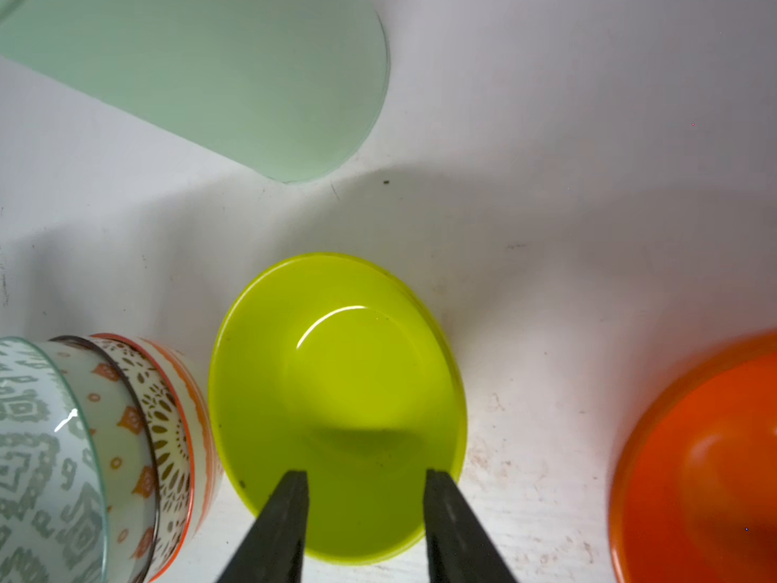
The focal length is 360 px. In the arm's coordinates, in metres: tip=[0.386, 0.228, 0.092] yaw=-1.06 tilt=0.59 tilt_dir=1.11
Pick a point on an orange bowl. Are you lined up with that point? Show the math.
Orange bowl: pixel (738, 506)
Spot straight below the gripper: (418, 408)
Gap right in the picture ≈ 0.111 m
Gap up in the picture ≈ -0.020 m
Picture right, in the arm's axes = (cos(yaw), sin(yaw)) = (cos(-1.06), sin(-1.06)) = (0.489, -0.872)
Picture up, in the arm's axes = (-sin(yaw), cos(yaw)) = (0.872, 0.489)
Move = gap right · picture right + gap up · picture up = 0.111 · (0.489, -0.872) + (-0.020) · (0.872, 0.489) = (0.037, -0.107) m
Target = tip + move = (0.386, 0.228) + (0.037, -0.107) = (0.423, 0.121) m
Distance to move = √(0.037² + (-0.107)²) = 0.113 m
Lined up (within 0.02 m)? 0.113 ≥ 0.02, so no
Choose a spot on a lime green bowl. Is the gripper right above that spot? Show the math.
Lime green bowl: pixel (336, 386)
Spot straight below the gripper: (418, 408)
Gap right in the picture ≈ -0.042 m
Gap up in the picture ≈ 0.004 m
Picture right, in the arm's axes = (cos(yaw), sin(yaw)) = (cos(-1.06), sin(-1.06)) = (0.489, -0.872)
Picture up, in the arm's axes = (-sin(yaw), cos(yaw)) = (0.872, 0.489)
Move = gap right · picture right + gap up · picture up = -0.042 · (0.489, -0.872) + 0.004 · (0.872, 0.489) = (-0.017, 0.039) m
Target = tip + move = (0.386, 0.228) + (-0.017, 0.039) = (0.369, 0.267) m
Distance to move = √((-0.017)² + 0.039²) = 0.043 m
Lined up (within 0.02 m)? 0.043 ≥ 0.02, so no
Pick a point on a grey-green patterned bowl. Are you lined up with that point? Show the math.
Grey-green patterned bowl: pixel (31, 489)
Spot straight below the gripper: (418, 408)
Gap right in the picture ≈ -0.170 m
Gap up in the picture ≈ -0.038 m
Picture right, in the arm's axes = (cos(yaw), sin(yaw)) = (cos(-1.06), sin(-1.06)) = (0.489, -0.872)
Picture up, in the arm's axes = (-sin(yaw), cos(yaw)) = (0.872, 0.489)
Move = gap right · picture right + gap up · picture up = -0.170 · (0.489, -0.872) + (-0.038) · (0.872, 0.489) = (-0.116, 0.130) m
Target = tip + move = (0.386, 0.228) + (-0.116, 0.130) = (0.270, 0.358) m
Distance to move = √((-0.116)² + 0.130²) = 0.174 m
Lined up (within 0.02 m)? 0.174 ≥ 0.02, so no
